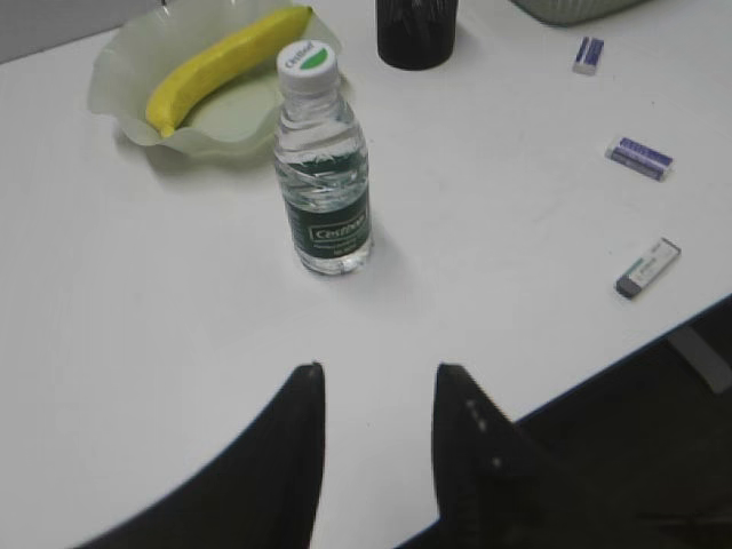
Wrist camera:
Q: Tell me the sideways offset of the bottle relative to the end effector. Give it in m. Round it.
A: 0.03 m to the left
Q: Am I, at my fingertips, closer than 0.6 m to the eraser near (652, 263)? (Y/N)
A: Y
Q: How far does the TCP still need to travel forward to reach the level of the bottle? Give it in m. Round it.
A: 0.21 m
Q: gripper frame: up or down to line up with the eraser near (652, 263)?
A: down
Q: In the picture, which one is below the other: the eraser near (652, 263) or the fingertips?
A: the fingertips
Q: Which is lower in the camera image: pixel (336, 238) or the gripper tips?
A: the gripper tips
